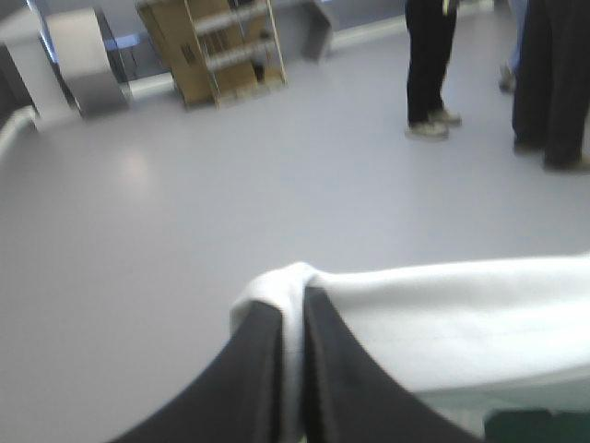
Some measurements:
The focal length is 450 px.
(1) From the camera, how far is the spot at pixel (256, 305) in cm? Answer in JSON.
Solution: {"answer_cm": 10.3}
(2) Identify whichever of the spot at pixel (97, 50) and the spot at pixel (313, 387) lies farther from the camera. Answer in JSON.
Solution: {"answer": "spot at pixel (97, 50)"}
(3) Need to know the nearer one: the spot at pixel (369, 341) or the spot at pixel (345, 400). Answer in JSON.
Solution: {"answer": "spot at pixel (345, 400)"}
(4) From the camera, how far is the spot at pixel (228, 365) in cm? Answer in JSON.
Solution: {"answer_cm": 7.9}
